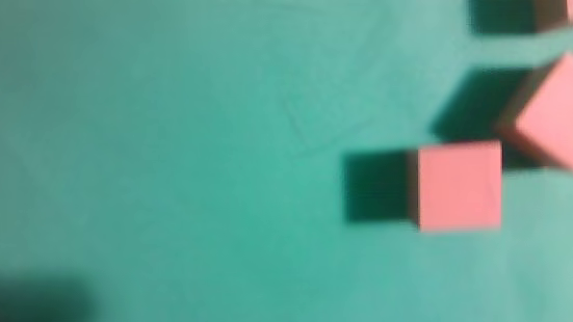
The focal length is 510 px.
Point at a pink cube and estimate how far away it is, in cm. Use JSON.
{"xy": [457, 177], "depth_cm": 19.3}
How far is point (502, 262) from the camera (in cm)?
22.7
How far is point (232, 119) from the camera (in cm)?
22.8
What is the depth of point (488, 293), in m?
0.230
